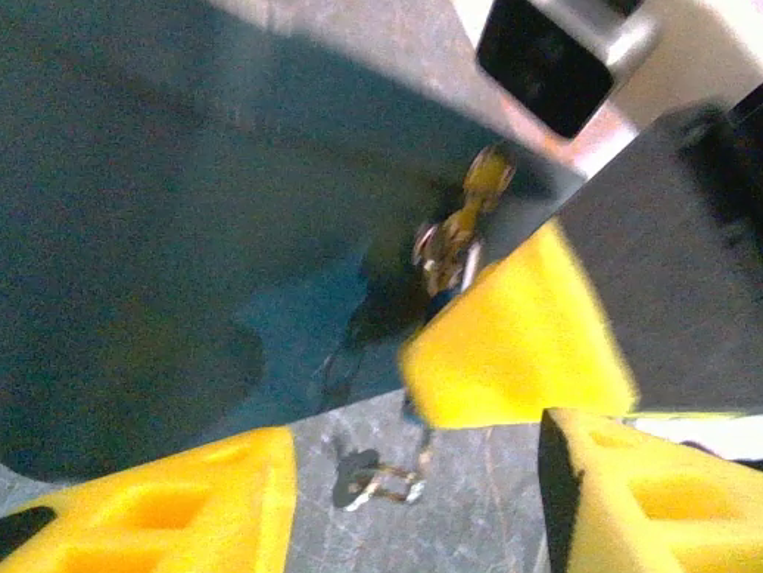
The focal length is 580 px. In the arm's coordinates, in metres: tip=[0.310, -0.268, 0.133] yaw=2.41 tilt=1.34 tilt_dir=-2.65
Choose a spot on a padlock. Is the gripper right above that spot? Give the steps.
Padlock: at (448, 257)
Going straight down, the gripper lands at: (30, 537)
Error right in the image ≈ 0.018 m
Error up in the image ≈ 0.050 m
Image right, in the arm's axes = (cos(yaw), sin(yaw)) = (cos(2.41), sin(2.41)) = (-0.744, 0.668)
Image up, in the arm's axes = (-sin(yaw), cos(yaw)) = (-0.668, -0.744)
Move = error right × image right + error up × image up = 0.018 × (-0.744, 0.668) + 0.050 × (-0.668, -0.744) = (-0.047, -0.025) m
New position = tip + move = (0.310, -0.268) + (-0.047, -0.025) = (0.263, -0.293) m
Length of the move = √((-0.047)² + (-0.025)²) = 0.053 m
Lined up (within 0.02 m)? 0.053 ≥ 0.02, so no
